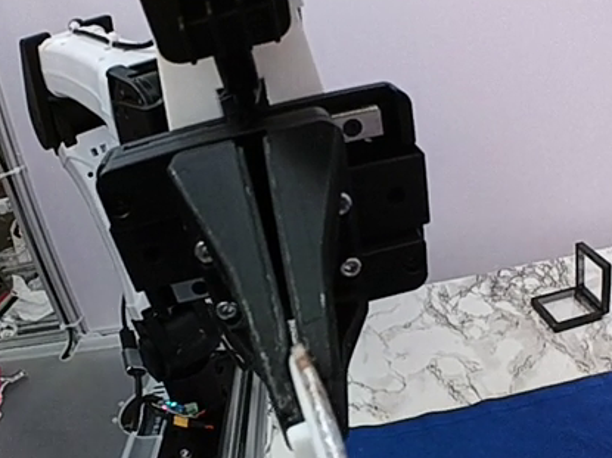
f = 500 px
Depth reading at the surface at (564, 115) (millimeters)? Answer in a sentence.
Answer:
The surface at (564, 115) appears at a camera distance of 655 mm.
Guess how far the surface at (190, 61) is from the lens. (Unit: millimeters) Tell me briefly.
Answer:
The surface at (190, 61) is at a depth of 120 mm.
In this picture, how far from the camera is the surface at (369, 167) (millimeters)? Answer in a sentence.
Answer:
The surface at (369, 167) lies at roughly 151 mm from the camera.
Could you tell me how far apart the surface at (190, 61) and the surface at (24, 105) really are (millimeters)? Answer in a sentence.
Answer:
The segment joining the surface at (190, 61) and the surface at (24, 105) has a length of 647 mm.
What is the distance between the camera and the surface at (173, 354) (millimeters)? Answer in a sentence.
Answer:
From the lens, the surface at (173, 354) is about 480 mm away.
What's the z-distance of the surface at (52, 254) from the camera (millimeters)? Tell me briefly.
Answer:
The depth of the surface at (52, 254) is 716 mm.
